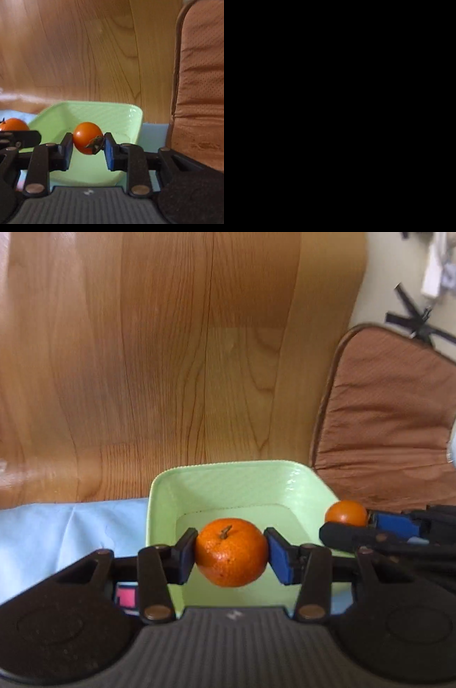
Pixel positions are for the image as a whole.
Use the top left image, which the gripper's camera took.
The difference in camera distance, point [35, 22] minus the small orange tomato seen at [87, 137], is 18.0 centimeters.
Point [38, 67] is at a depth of 39.1 centimeters.
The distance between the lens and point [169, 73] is 32.3 centimeters.
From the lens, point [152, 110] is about 36.5 centimeters away.
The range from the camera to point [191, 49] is 27.2 centimeters.
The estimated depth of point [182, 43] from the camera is 27.4 centimeters.
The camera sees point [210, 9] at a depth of 22.5 centimeters.
